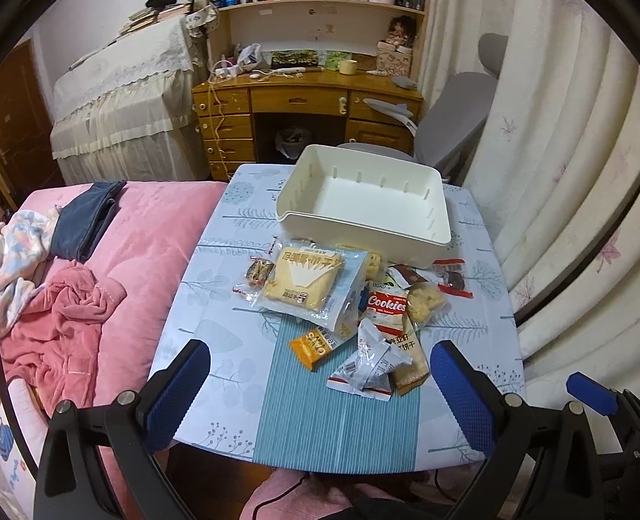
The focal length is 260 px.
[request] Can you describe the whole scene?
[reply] This is a bedroom with a small table in the middle, holding a plastic bin and a pile of packaged snacks. A bed with pink bedding and some clothes is on the left, a wooden desk stands at the back, and pale curtains hang on the right. Black gripper jaws with blue pads reach in from the bottom.
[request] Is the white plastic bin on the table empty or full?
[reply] The white plastic bin is empty.
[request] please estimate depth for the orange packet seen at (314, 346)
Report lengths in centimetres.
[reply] That's 37.1 cm.
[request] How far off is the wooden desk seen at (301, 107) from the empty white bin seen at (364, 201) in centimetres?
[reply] Roughly 85.0 cm.
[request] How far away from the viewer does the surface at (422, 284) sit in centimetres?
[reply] The depth is 43.3 cm.
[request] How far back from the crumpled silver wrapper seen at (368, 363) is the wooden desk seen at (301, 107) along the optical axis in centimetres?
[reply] The wooden desk seen at (301, 107) is 83.2 cm farther back.
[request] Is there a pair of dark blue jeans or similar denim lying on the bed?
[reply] Yes, a folded piece of dark blue denim is lying on the bed.
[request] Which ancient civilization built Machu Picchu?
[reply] The Inca
